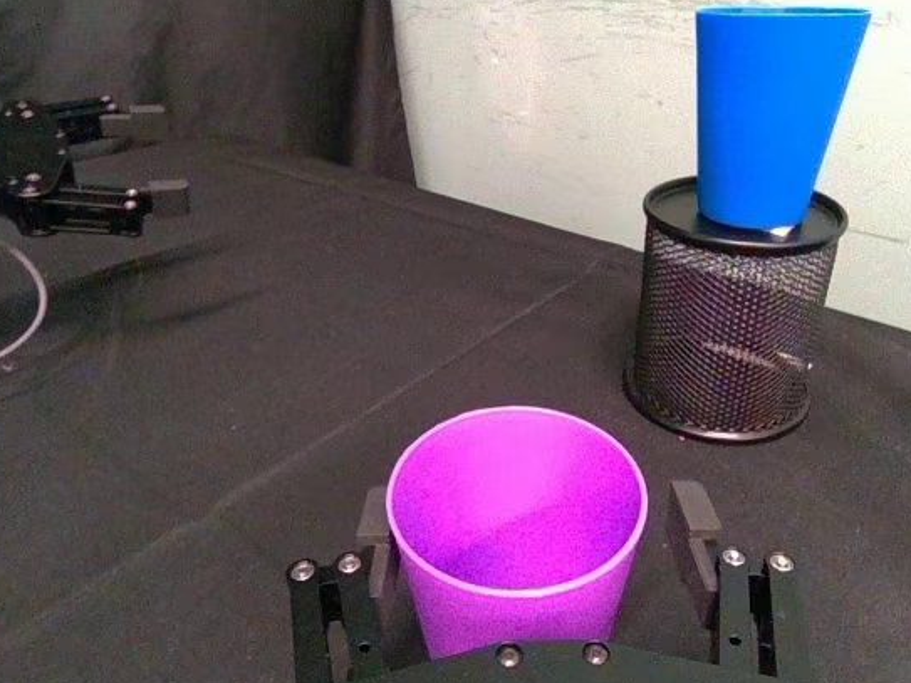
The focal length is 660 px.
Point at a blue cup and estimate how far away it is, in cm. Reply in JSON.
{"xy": [774, 66], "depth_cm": 23.4}
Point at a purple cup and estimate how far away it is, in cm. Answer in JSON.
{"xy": [515, 502], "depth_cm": 17.1}
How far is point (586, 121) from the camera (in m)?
0.800
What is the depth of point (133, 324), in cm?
40.2
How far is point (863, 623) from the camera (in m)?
0.214
